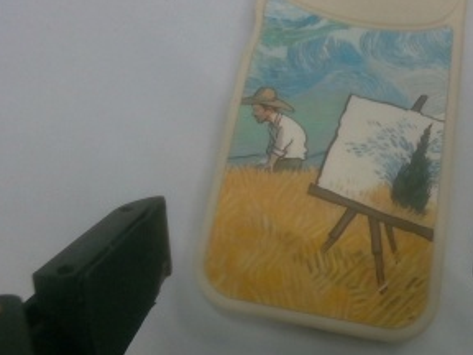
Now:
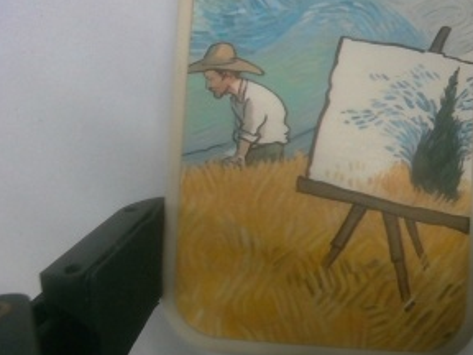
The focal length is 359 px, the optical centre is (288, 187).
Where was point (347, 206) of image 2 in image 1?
[343, 208]
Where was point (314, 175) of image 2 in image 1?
[321, 184]
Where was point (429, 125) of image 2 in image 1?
[407, 160]
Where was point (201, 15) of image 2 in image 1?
[255, 68]
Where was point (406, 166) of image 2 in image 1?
[388, 186]
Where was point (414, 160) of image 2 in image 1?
[394, 182]
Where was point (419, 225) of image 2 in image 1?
[395, 230]
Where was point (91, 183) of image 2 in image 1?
[151, 174]
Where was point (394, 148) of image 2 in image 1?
[381, 173]
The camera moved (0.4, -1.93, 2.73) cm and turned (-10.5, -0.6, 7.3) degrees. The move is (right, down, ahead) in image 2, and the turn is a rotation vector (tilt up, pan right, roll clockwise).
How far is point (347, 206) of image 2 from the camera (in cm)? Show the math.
In image 1: (343, 208)
Lens distortion: small
Without the rotation = (343, 208) rotated by (10.5, 0.6, -7.3) degrees = (345, 135)
Parallax in y = 135 - 206 = -71 px
Pixels from centre = 135 - 187 = -52 px
Depth = (focal length * move down - pixels from centre * move ahead) / parallax = (359 * (-1.93) - (-52) * 2.73) / (-71) = (-692.87 - (-141.96)) / (-71) = -550.91 / (-71) = 7.8 cm
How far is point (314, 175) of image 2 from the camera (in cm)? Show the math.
In image 1: (321, 184)
Lens distortion: small
Without the rotation = (321, 184) rotated by (10.5, 0.6, -7.3) degrees = (321, 113)
Parallax in y = 113 - 175 = -62 px
Pixels from centre = 113 - 187 = -74 px
Depth = (focal length * move down - pixels from centre * move ahead) / parallax = (359 * (-1.93) - (-74) * 2.73) / (-62) = (-692.87 - (-202.02)) / (-62) = -490.85 / (-62) = 7.9 cm
